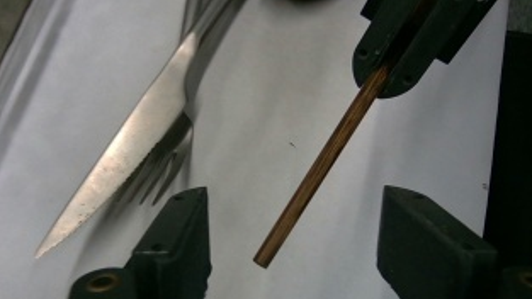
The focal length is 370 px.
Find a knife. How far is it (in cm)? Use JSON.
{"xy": [160, 106], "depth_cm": 18.0}
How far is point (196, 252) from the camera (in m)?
0.084
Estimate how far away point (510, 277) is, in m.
0.065
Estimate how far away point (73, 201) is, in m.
0.161
